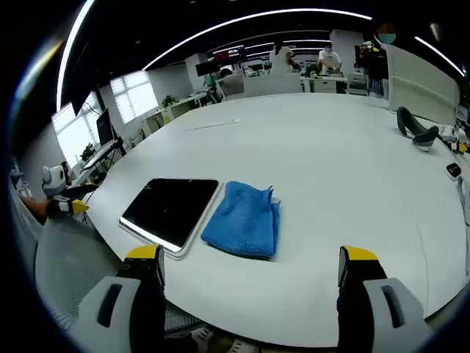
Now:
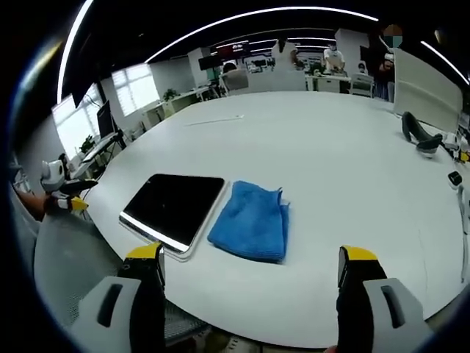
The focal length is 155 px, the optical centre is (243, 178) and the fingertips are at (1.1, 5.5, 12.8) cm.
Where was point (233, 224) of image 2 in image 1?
[225, 223]
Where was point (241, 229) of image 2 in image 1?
[232, 227]
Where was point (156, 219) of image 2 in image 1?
[154, 222]
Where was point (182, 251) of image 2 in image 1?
[177, 249]
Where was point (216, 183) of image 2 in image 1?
[211, 185]
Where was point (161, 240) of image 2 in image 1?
[156, 241]
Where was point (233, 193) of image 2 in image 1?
[226, 193]
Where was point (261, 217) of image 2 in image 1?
[252, 215]
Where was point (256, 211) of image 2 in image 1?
[247, 209]
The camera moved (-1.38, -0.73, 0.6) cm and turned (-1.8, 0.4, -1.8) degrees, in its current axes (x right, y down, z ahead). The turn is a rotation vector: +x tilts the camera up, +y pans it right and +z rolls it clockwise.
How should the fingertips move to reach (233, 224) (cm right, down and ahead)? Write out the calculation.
Match in image 1: (225, 223)
Lens distortion: small
With the camera's turn undone = (225, 223) rotated by (1.8, -0.4, 1.8) degrees = (223, 217)
Shift in x = 223 - 233 = -10 px
Pixels from centre = 223 - 243 = -20 px
Depth = (focal length * move right - pixels from centre * move ahead) / shift = (155 * (-1.38) - (-20) * 0.6) / (-10) = (-213.9 - (-12)) / (-10) = -201.9 / (-10) = 20.2 cm
Right of the camera ~ -1.4 cm
Down from the camera ~ 6.2 cm
From the fingertips = (right, down, depth) - fingertips = (-1.4, 6.2, 20.2) - (1.1, 5.5, 12.8) = (-2.5, 0.7, 7.4) cm
Would the fingertips close on that exact spot? no
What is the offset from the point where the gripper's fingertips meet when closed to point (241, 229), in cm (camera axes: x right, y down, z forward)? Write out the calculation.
Match in image 1: (232, 227)
Lens distortion: small
With the camera's turn undone = (232, 227) rotated by (1.8, -0.4, 1.8) degrees = (230, 221)
Shift in x = 230 - 241 = -11 px
Pixels from centre = 230 - 243 = -13 px
Depth = (focal length * move right - pixels from centre * move ahead) / shift = (155 * (-1.38) - (-13) * 0.6) / (-11) = (-213.9 - (-7.8)) / (-11) = -206.1 / (-11) = 18.7 cm
Right of the camera ~ -0.3 cm
Down from the camera ~ 6.4 cm
From the fingertips = (right, down, depth) - fingertips = (-0.3, 6.4, 18.7) - (1.1, 5.5, 12.8) = (-1.4, 0.9, 5.9) cm
Would the fingertips close on that exact spot? no
